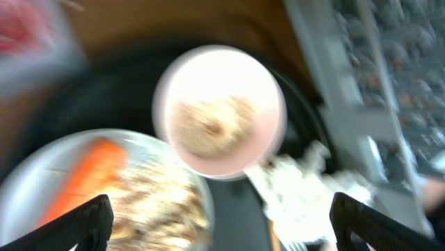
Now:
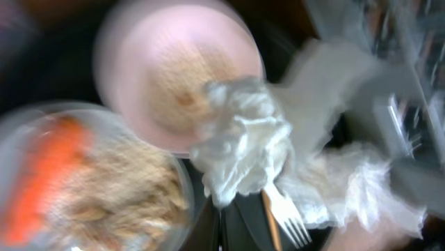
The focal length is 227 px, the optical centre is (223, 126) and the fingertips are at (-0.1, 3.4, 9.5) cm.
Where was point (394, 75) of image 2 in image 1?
[375, 120]
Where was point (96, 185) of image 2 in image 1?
[129, 206]
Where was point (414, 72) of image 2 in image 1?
[394, 116]
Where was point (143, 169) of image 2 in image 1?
[170, 190]
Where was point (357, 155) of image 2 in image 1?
[346, 179]
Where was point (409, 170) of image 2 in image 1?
[387, 191]
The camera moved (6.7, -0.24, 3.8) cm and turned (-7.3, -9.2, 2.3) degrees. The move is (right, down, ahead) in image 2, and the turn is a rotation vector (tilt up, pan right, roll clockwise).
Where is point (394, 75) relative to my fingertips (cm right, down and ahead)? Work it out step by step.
Match in image 1: (375, 120)
Lens distortion: small
Corrected for the turn = (375, 120) rotated by (7.3, 9.2, -2.3) degrees = (437, 80)
Disparity in x = 437 − 394 = 43 px
Pixels from centre = 437 − 223 = 214 px
Depth = (focal length × move right − pixels from centre × move ahead) / disparity = (227 × 6.7 − 214 × 3.8) / 43 = (1520.9 − 813.2) / 43 = 707.7 / 43 = 16.5 cm
Right of the camera ≈ 12.7 cm
Down from the camera ≈ -3.7 cm
From the fingertips = (right, down, depth) − fingertips = (12.7, -3.7, 16.5) − (-0.1, 3.4, 9.5) = (12.8, -7.1, 7.0) cm
Would the fingertips close on that exact spot? no
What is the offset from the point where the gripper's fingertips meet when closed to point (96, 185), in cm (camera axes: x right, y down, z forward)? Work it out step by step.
Match in image 1: (129, 206)
Lens distortion: small
Corrected for the turn = (129, 206) rotated by (7.3, 9.2, -2.3) degrees = (174, 174)
Disparity in x = 174 − 96 = 78 px
Pixels from centre = 174 − 223 = -49 px
Depth = (focal length × move right − pixels from centre × move ahead) / disparity = (227 × 6.7 − (-49) × 3.8) / 78 = (1520.9 − (-186.2)) / 78 = 1707.1 / 78 = 21.9 cm
Right of the camera = (x − centre x) × depth / focal length = (96 − 223) × 21.9 / 227 = -12.3 cm
Down from the camera = (y − centre y) × depth / focal length = (185 − 126) × 21.9 / 227 = 5.7 cm
From the fingertips = (right, down, depth) − fingertips = (-12.3, 5.7, 21.9) − (-0.1, 3.4, 9.5) = (-12.2, 2.3, 12.4) cm
Would the fingertips close on that exact spot? no
